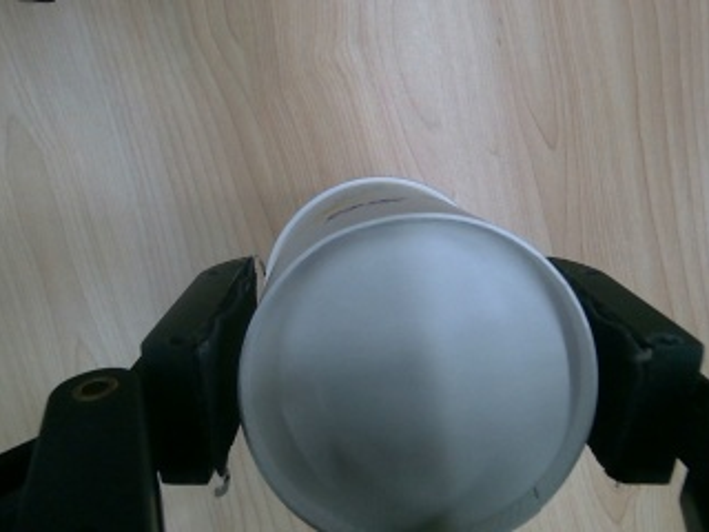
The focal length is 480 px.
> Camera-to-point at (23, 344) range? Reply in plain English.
The camera is 271 mm from the point at (23, 344).
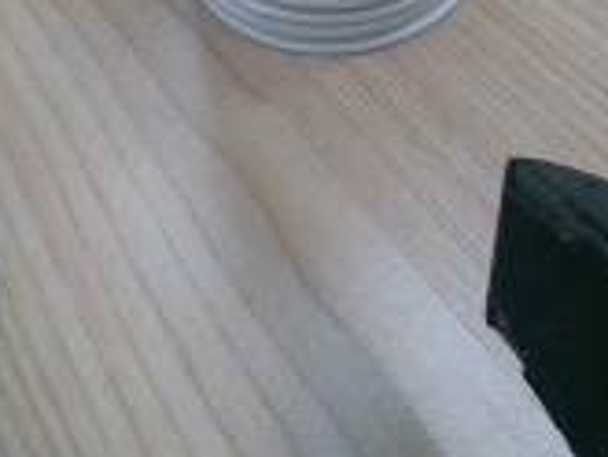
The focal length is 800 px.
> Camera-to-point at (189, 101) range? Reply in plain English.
The camera is 178 mm from the point at (189, 101).
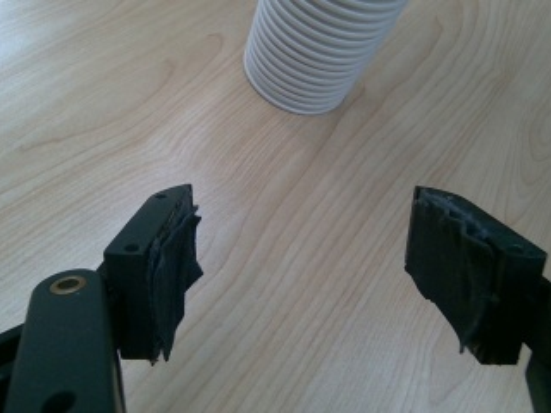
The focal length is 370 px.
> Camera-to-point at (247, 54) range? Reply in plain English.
The camera is 231 mm from the point at (247, 54).
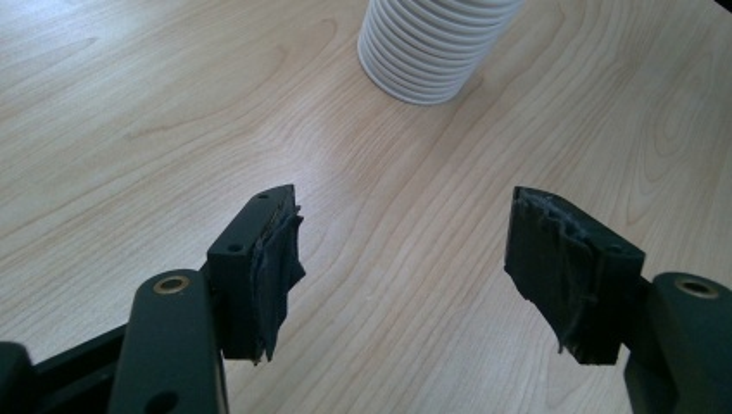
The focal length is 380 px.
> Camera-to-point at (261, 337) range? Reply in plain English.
The camera is 74 mm from the point at (261, 337).
